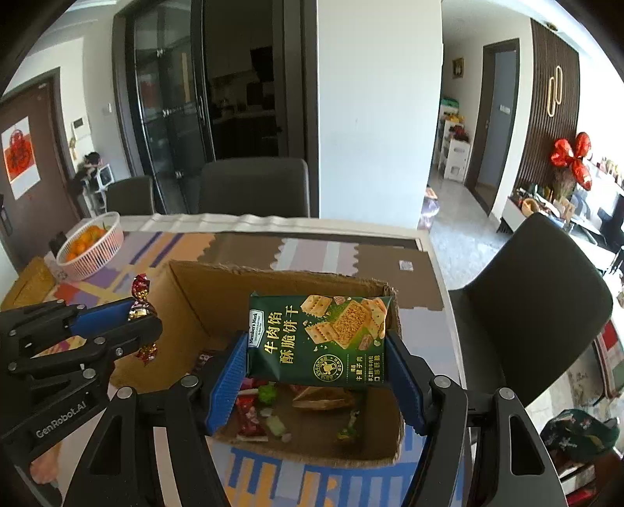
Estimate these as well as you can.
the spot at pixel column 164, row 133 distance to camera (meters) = 1.287
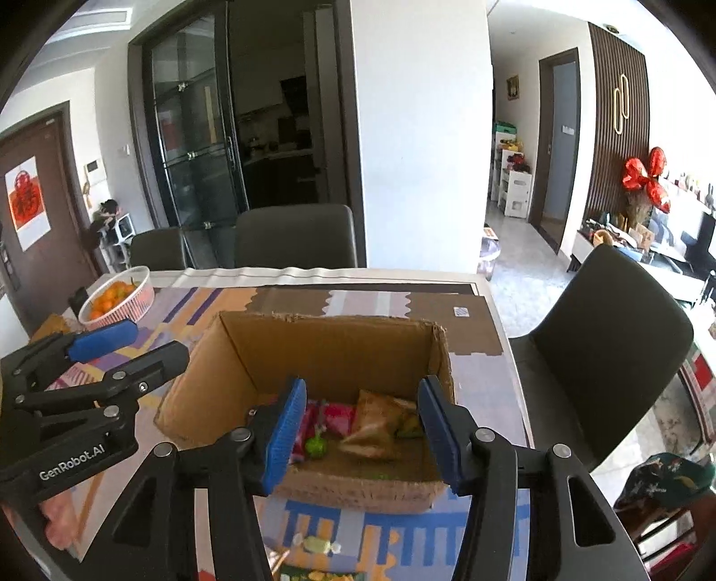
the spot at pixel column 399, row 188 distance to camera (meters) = 1.184
